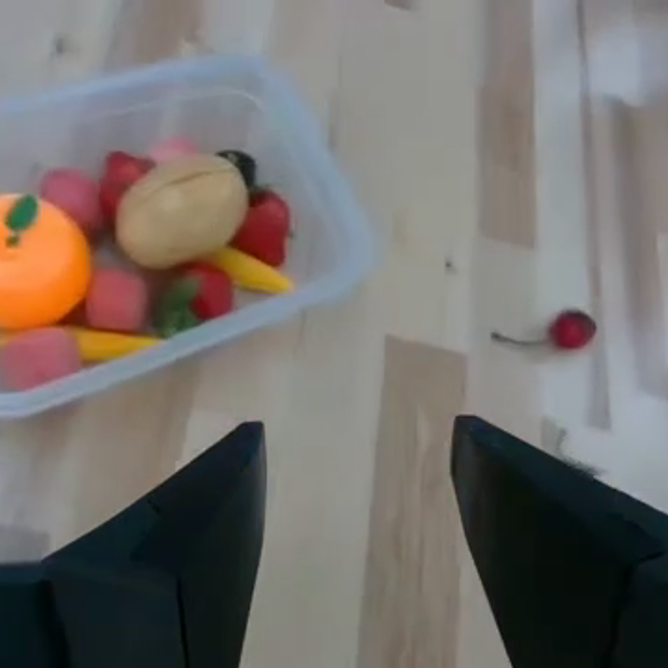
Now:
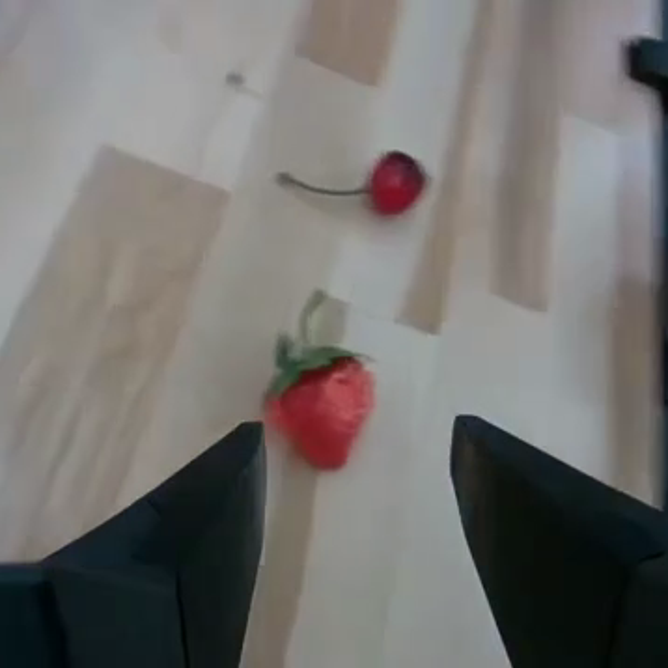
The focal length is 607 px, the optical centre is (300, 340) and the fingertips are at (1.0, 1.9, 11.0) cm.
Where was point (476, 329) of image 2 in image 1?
[633, 420]
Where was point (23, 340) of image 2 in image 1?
[381, 486]
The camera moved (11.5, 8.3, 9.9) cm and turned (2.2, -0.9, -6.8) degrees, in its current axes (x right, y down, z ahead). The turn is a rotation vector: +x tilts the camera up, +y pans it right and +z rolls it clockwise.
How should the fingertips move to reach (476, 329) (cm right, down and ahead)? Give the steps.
In image 1: (633, 420)
Lens distortion: small
Corrected for the turn = (633, 420) rotated by (-2.2, 0.9, 6.8) degrees = (634, 485)
Parallax in x = 634 − 476 = 158 px
Pixels from centre = 634 − 300 = 334 px
Depth = (focal length × move right − pixels from centre × move ahead) / parallax = (607 × 11.5 − 334 × 9.9) / 158 = (6980.5 − 3306.6) / 158 = 3673.9 / 158 = 23.3 cm
Right of the camera = (x − centre x) × depth / focal length = (476 − 300) × 23.3 / 607 = 6.8 cm
Down from the camera = (y − centre y) × depth / focal length = (329 − 340) × 23.3 / 607 = -0.4 cm
Offset = (right, down, depth) − fingertips = (6.8, -0.4, 23.3) − (1.0, 1.9, 11.0) = (5.8, -2.3, 12.3) cm
Between the fingers? no
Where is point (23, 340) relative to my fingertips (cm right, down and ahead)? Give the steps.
In image 1: (381, 486)
Lens distortion: small
Corrected for the turn = (381, 486) rotated by (-2.2, 0.9, 6.8) degrees = (372, 520)
Parallax in x = 372 − 23 = 349 px
Pixels from centre = 372 − 300 = 72 px
Depth = (focal length × move right − pixels from centre × move ahead) / parallax = (607 × 11.5 − 72 × 9.9) / 349 = (6980.5 − 712.8) / 349 = 6267.7 / 349 = 18.0 cm
Right of the camera = (x − centre x) × depth / focal length = (23 − 300) × 18.0 / 607 = -8.2 cm
Down from the camera = (y − centre y) × depth / focal length = (340 − 340) × 18.0 / 607 = 0.0 cm
Offset = (right, down, depth) − fingertips = (-8.2, 0.0, 18.0) − (1.0, 1.9, 11.0) = (-9.2, -1.9, 7.0) cm
Between the fingers? no
